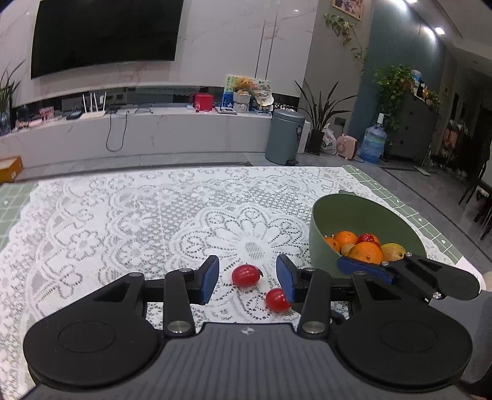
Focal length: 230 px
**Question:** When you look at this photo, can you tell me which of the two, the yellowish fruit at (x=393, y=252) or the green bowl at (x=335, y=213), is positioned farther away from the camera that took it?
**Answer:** the green bowl

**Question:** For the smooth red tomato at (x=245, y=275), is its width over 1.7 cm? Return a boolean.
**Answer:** true

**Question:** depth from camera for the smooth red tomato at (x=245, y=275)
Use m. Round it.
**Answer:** 0.28 m

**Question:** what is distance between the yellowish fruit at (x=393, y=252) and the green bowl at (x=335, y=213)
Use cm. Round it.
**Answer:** 13 cm

